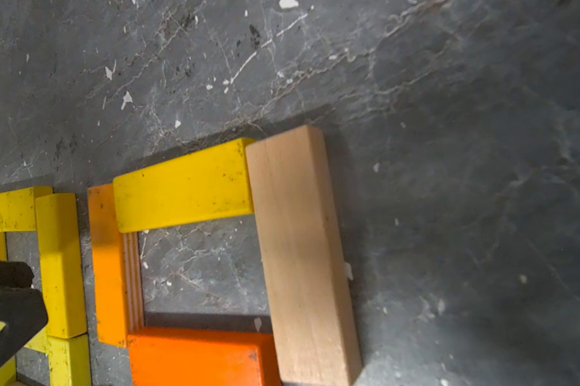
In this image, is the yellow block near x=196, y=188 narrower than 1 centimetre? -> No
How far apart, point to point, are the orange block near x=206, y=368 and the yellow block near x=196, y=188? -> Approx. 7.8 centimetres
